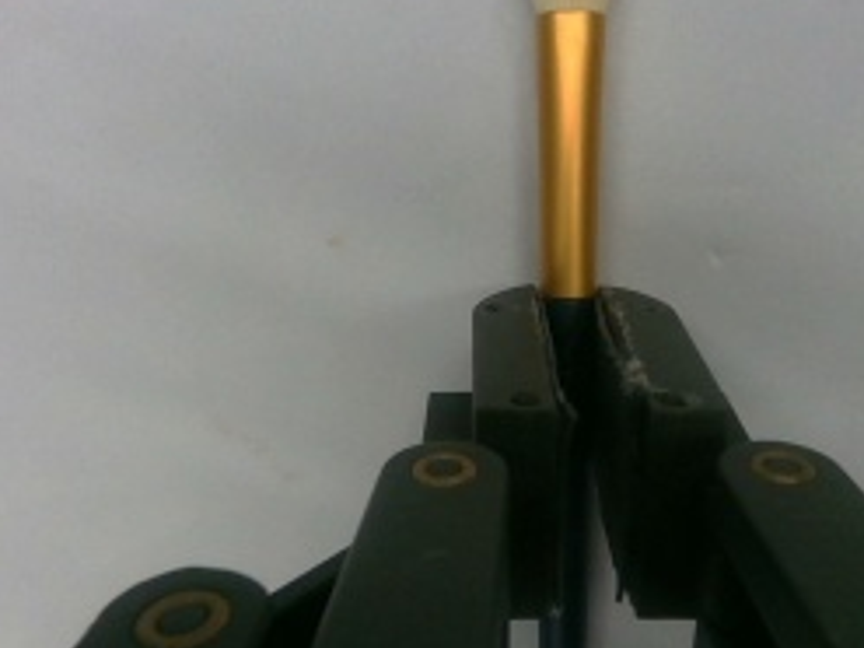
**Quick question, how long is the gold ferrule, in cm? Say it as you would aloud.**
Three centimetres.

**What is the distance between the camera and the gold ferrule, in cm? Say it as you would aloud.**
Nine centimetres.

